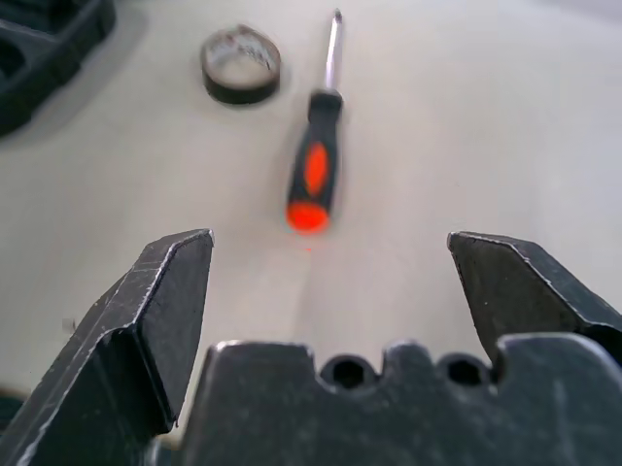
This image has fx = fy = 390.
Q: Report the depth value at the screwdriver near column 316, row 175. Answer in a sentence.
A: Relative to the camera, the screwdriver near column 316, row 175 sits at a depth of 20.4cm.
Q: I'd like to know which is nearer the camera: the surface at column 293, row 247 or the surface at column 220, row 71. Answer in a sentence.
A: Looking at the surface at column 293, row 247 and the surface at column 220, row 71, what sits nearer the lens is the surface at column 293, row 247.
Q: Along the optical axis, what's the offset from the surface at column 175, row 347 to the surface at column 267, row 250? Answer in a sentence.
A: Compared with the surface at column 175, row 347, the surface at column 267, row 250 is farther from the lens by 12.5cm.
Q: what is distance of the surface at column 384, row 195 to the camera
Answer in a sentence.
A: The picture puts the surface at column 384, row 195 at a depth of 21.6cm.
